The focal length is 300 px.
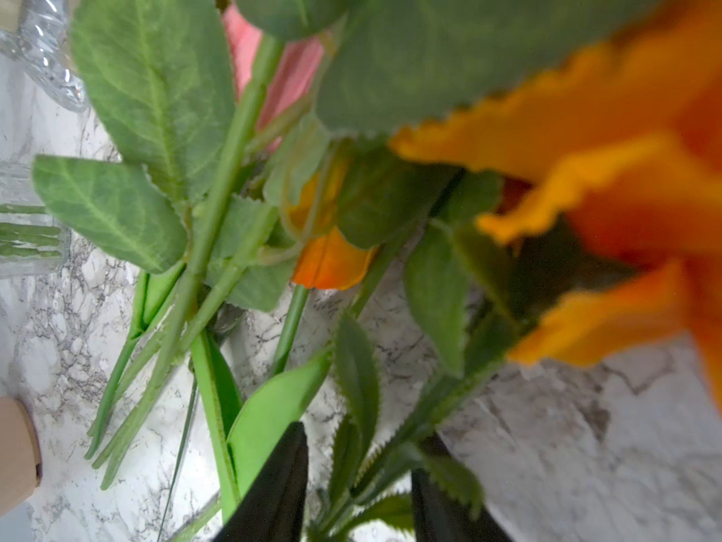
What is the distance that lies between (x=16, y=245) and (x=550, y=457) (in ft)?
1.01

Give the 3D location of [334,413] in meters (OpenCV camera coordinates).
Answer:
(-0.010, 0.050, 0.115)

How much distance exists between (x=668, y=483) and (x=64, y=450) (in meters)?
0.41

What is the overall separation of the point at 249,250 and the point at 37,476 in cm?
45.2

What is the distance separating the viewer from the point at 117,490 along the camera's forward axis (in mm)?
222

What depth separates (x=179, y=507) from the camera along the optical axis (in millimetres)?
179

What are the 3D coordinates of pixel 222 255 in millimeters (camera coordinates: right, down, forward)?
(-40, -4, 85)

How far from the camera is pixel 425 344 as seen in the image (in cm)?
9.5

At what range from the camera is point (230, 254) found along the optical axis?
83mm

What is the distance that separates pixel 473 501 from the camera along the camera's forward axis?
0.07 meters

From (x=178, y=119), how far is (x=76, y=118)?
0.20 m

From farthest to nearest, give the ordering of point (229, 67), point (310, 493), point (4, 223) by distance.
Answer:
point (4, 223) → point (310, 493) → point (229, 67)

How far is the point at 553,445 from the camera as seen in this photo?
8.1cm

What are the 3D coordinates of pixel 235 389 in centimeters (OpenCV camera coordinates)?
(-5.2, 4.6, 12.4)

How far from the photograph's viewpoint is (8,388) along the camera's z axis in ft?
1.13

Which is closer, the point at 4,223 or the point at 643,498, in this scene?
the point at 643,498

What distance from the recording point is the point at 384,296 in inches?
3.93

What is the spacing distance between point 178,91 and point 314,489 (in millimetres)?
137

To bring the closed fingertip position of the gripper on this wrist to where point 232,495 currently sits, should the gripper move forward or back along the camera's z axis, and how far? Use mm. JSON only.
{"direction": "forward", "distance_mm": 23}

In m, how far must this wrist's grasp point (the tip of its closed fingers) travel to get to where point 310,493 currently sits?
0.05

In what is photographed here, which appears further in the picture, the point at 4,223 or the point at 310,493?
the point at 4,223

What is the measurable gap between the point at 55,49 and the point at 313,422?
0.23m

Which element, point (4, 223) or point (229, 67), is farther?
point (4, 223)

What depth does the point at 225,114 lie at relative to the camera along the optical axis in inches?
2.87

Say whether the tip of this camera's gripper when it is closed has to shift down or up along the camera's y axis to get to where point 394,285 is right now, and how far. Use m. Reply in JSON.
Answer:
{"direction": "up", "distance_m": 0.046}

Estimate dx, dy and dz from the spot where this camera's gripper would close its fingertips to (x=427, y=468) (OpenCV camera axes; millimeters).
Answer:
(19, -4, -20)

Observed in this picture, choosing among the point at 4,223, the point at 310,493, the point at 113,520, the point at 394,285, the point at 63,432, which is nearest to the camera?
the point at 394,285
